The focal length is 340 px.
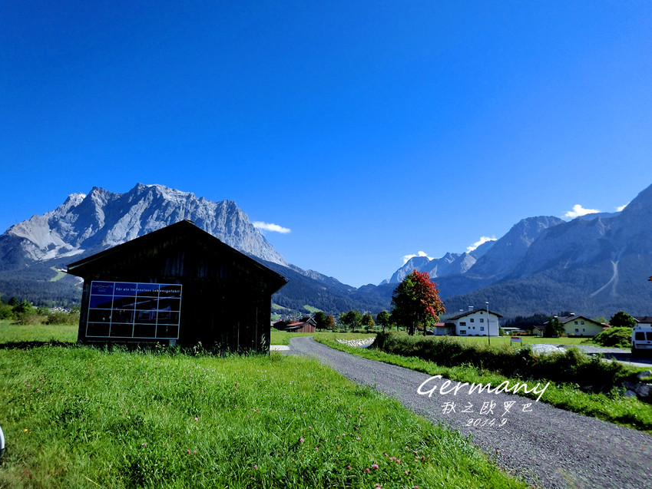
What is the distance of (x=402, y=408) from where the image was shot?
798 cm

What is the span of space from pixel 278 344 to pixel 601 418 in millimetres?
35025

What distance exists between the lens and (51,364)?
34.5 feet

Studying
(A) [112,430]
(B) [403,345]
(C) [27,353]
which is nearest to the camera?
(A) [112,430]

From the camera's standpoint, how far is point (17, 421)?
5.85 meters

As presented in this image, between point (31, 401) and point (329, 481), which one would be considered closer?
point (329, 481)

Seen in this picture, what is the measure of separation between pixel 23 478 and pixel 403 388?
9915 millimetres

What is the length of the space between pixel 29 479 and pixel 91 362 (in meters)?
8.32

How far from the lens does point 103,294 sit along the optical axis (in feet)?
57.7

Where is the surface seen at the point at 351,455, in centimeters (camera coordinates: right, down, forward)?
(34, 282, 450)

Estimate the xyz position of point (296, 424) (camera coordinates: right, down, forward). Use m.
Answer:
(-0.52, 3.15, 5.90)

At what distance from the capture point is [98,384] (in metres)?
7.97

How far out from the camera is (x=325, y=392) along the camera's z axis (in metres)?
9.00

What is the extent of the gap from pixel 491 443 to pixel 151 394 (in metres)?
6.99

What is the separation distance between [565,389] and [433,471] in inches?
375

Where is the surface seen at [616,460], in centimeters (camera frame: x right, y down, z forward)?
(479, 358, 559)

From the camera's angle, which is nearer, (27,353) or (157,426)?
(157,426)

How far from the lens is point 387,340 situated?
30.1 m

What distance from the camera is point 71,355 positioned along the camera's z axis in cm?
1259

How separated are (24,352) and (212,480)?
14.0 meters

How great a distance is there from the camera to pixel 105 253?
1736 centimetres

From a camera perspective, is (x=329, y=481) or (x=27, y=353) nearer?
(x=329, y=481)

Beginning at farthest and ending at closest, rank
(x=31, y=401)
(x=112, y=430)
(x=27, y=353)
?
(x=27, y=353) > (x=31, y=401) > (x=112, y=430)
